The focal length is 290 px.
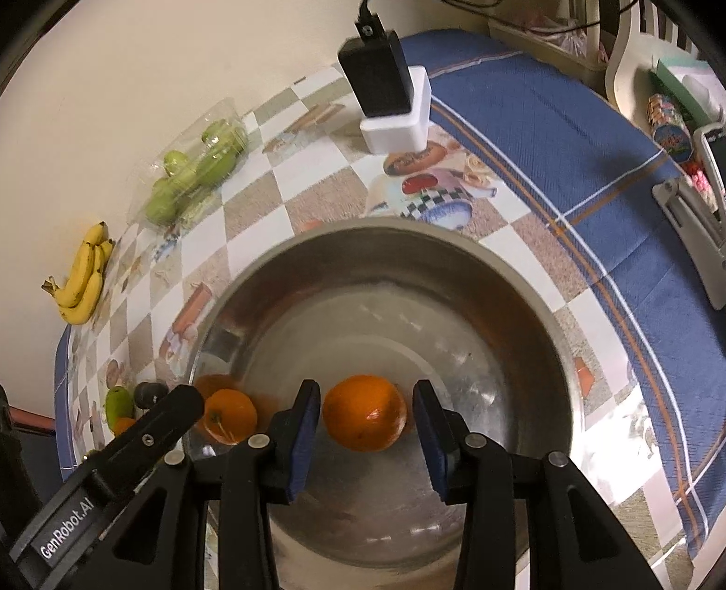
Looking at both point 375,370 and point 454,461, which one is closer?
point 454,461

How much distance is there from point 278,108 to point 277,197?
188mm

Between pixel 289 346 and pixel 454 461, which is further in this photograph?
pixel 289 346

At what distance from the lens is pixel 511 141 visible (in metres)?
0.183

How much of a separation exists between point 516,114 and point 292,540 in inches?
14.75

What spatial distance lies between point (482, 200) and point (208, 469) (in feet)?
0.664

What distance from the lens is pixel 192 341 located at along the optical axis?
0.714 ft

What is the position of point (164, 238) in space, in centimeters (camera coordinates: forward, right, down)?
(30.0, -25.7, -7.8)

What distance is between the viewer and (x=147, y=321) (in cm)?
25.8

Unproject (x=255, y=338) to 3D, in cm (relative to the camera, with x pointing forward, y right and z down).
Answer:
(18.9, -7.5, 3.0)

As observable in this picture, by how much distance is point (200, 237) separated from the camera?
0.265 m

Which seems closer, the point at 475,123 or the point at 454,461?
the point at 454,461

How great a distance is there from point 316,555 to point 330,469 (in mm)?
65

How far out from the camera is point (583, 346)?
0.121 meters

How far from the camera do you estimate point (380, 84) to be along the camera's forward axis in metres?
0.162

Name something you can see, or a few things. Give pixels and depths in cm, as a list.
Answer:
- blue cloth (575, 149): 16.1 cm
- white block (398, 134): 19.6 cm

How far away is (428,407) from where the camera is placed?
3.72 inches

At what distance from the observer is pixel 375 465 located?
138 mm
